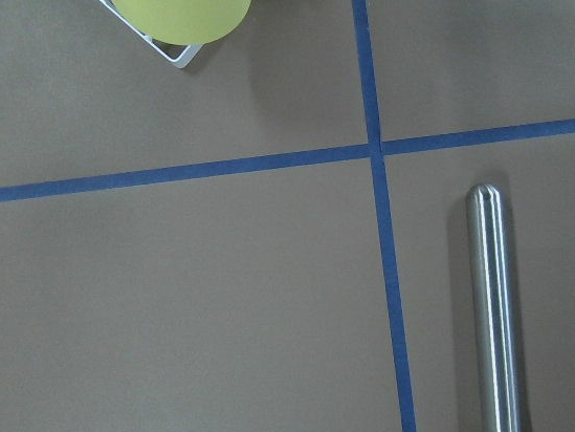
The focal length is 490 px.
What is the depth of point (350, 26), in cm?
34.0
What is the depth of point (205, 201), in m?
0.34
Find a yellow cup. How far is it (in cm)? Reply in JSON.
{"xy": [177, 14], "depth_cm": 23.7}
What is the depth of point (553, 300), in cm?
34.6
